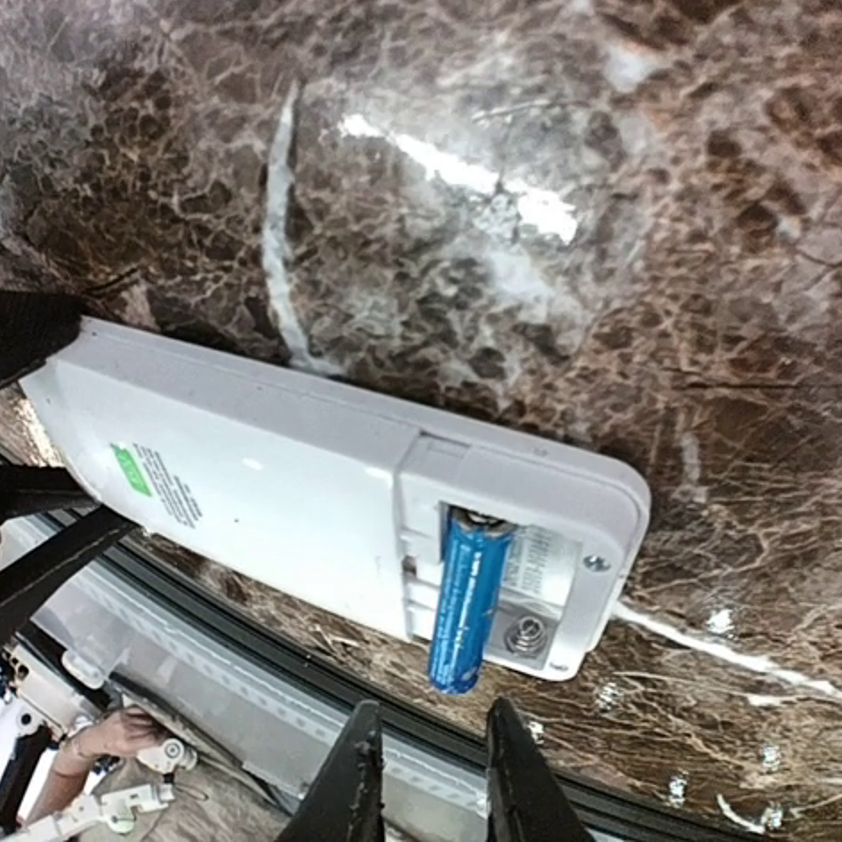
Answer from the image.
The green label's position minus the fingertip position, in camera axes x right, y down, z forward, units of mm: what is it? Answer: [-65, -37, 29]
how far away is the blue battery from the gripper's fingertips in x, y and z? use mm and camera axes x right, y down, z forward, measuring from the fingertips. Answer: [7, -33, -4]
